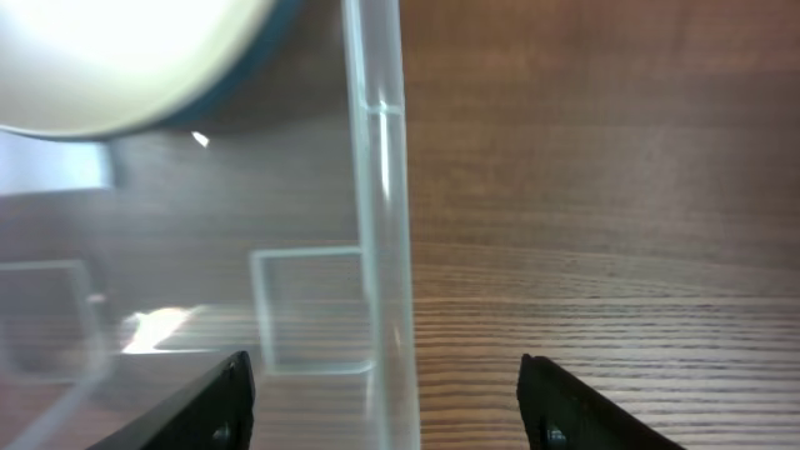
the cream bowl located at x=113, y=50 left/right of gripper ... left
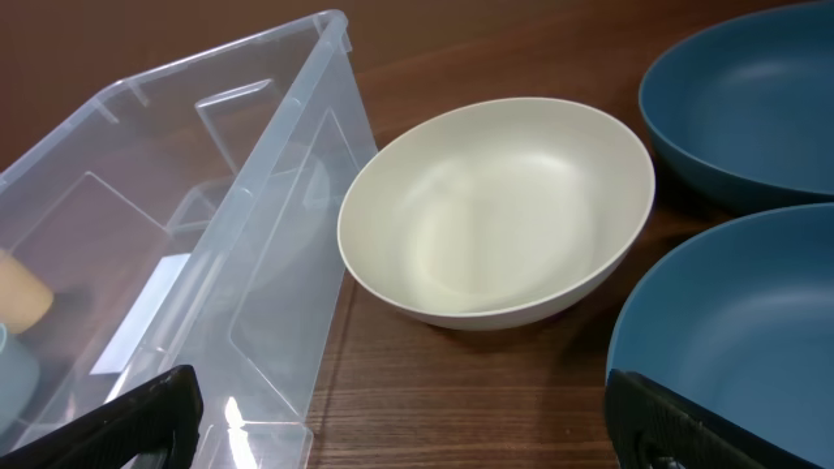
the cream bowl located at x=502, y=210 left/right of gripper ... right
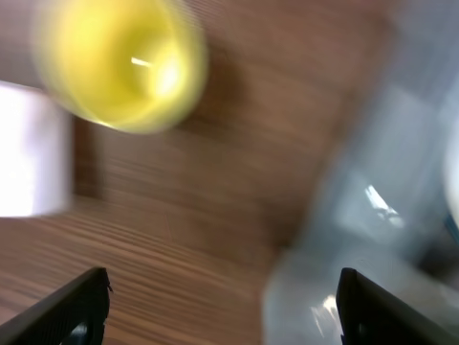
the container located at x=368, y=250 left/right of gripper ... right
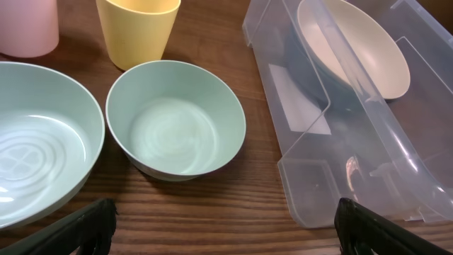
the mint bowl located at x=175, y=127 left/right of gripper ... left
